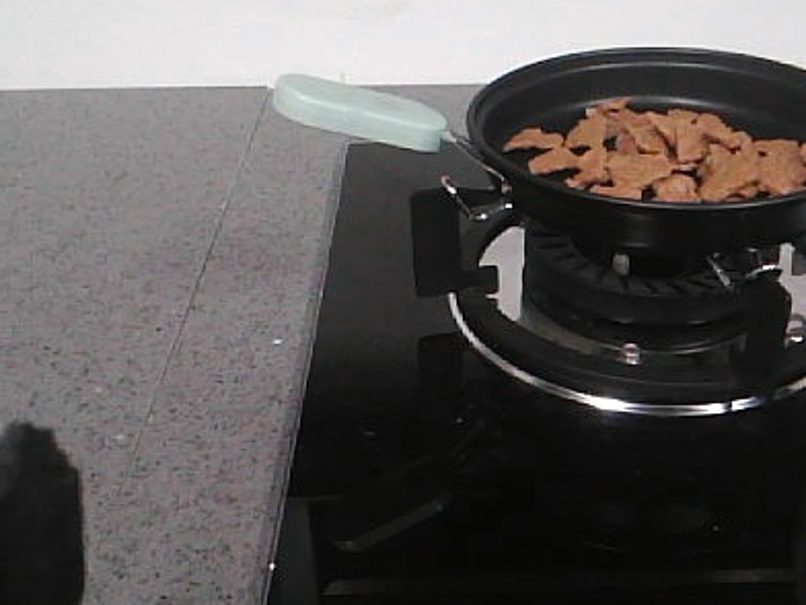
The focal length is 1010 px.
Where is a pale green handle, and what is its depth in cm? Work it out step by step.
Location: (367, 114)
Edges: (275, 92), (447, 132)
Span in the image = sqrt((447 - 275)^2 + (132 - 92)^2) = 177 px
Real span: about 6.4 cm
Depth = focal length * real span / span in the image = 1010 * 6.4 / 177 = 36.5 cm
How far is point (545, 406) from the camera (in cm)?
39.1
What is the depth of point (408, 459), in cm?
36.9
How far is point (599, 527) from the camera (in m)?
0.339
